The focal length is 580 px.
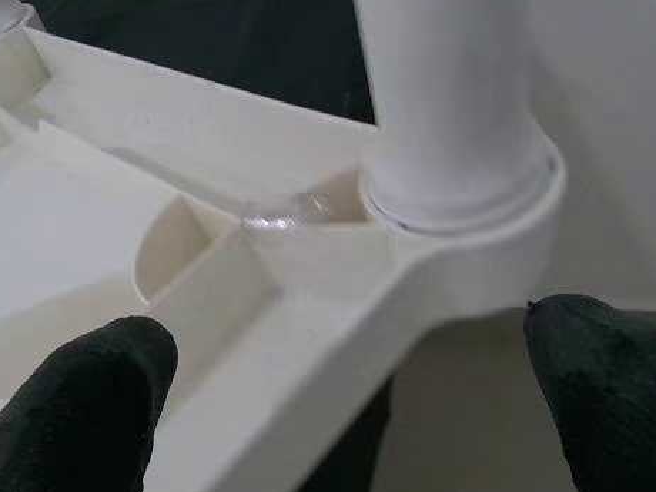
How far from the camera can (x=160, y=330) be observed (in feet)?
0.34

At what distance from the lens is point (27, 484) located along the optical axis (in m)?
0.06

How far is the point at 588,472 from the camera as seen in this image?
0.08m

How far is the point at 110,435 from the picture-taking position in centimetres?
7.5

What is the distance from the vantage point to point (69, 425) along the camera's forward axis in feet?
0.23

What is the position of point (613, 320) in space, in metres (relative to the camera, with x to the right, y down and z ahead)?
(0.040, 0.011, 0.084)

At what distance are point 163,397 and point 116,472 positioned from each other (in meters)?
0.03

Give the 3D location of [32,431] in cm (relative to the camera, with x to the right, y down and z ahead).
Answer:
(-3.4, 2.2, 6.7)

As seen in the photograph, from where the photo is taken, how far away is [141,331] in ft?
0.31

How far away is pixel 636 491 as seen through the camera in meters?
0.07

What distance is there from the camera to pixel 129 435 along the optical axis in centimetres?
8.0

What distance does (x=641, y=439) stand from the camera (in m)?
0.07

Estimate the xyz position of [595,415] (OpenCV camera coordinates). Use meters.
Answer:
(0.034, 0.022, 0.076)
